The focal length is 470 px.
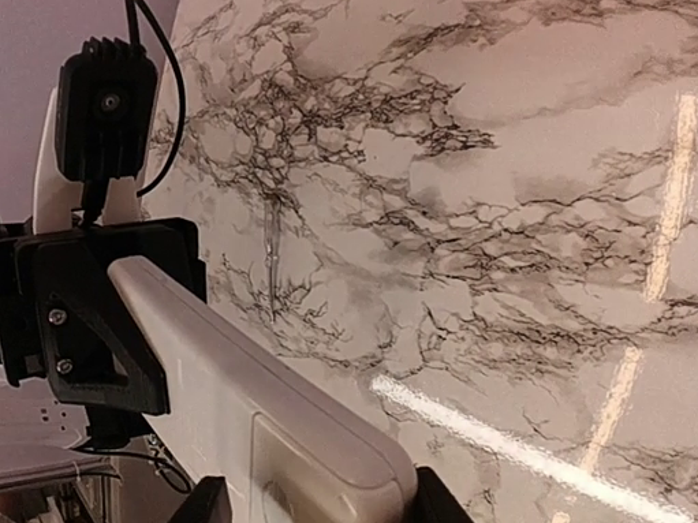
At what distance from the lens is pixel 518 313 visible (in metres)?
0.317

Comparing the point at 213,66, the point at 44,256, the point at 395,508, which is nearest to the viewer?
the point at 395,508

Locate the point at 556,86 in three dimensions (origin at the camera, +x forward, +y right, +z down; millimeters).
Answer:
(293, 147, -120)

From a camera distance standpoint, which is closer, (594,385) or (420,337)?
(594,385)

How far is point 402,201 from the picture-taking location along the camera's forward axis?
0.380 metres

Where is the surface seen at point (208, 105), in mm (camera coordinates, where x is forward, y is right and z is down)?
(564, -179, -201)

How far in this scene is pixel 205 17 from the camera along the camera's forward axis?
579 mm

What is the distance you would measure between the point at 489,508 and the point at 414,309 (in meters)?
0.172

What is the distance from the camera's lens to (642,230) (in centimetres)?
26.0

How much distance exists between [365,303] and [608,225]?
210 mm

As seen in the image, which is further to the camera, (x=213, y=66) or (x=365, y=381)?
(x=213, y=66)

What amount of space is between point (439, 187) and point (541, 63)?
12.4cm

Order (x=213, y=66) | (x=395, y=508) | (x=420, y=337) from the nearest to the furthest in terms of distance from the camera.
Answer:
1. (x=395, y=508)
2. (x=420, y=337)
3. (x=213, y=66)

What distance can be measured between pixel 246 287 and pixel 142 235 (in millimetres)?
335

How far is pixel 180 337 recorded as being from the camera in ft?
0.372

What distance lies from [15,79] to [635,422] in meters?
0.829

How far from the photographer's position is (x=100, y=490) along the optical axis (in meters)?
0.874

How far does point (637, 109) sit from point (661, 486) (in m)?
0.245

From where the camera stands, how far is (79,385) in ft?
0.499

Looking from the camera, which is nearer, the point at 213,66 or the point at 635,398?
the point at 635,398

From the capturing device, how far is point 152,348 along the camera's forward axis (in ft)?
0.422

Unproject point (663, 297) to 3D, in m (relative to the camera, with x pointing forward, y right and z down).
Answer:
(0.251, 0.198, 0.022)

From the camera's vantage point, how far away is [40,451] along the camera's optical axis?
0.697 metres
